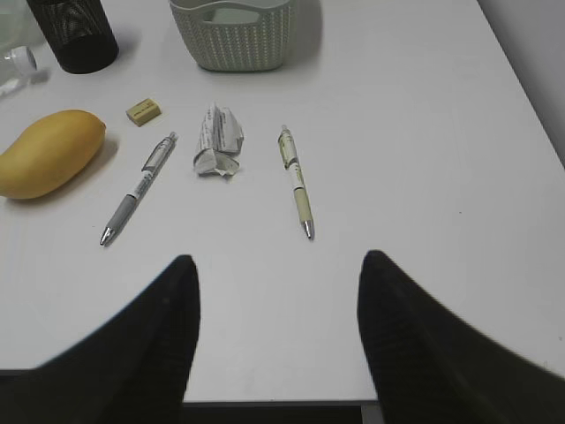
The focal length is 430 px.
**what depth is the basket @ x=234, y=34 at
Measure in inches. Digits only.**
19.1

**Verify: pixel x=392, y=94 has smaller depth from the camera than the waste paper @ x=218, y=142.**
nope

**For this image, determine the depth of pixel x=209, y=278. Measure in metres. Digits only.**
0.373

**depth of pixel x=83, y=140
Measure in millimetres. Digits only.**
432

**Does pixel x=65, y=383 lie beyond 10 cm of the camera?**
nope

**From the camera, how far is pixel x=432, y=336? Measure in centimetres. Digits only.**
7.8

